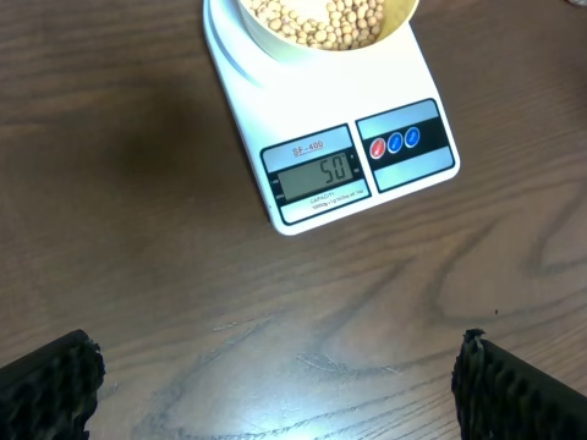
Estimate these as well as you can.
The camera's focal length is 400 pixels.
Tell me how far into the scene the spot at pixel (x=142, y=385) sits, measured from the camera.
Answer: approximately 9.9 inches
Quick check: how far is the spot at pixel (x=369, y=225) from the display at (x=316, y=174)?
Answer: approximately 2.3 inches
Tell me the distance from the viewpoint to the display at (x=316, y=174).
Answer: approximately 10.9 inches
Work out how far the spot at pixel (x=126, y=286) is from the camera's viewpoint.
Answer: approximately 10.2 inches
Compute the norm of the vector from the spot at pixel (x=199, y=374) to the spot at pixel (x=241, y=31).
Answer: approximately 9.0 inches
